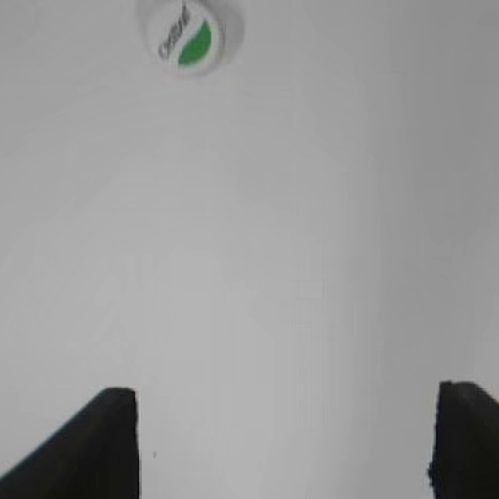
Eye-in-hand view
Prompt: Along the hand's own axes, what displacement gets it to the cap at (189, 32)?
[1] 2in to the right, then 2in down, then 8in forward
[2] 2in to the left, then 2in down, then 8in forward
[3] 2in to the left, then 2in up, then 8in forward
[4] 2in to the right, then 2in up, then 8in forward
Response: [3] 2in to the left, then 2in up, then 8in forward

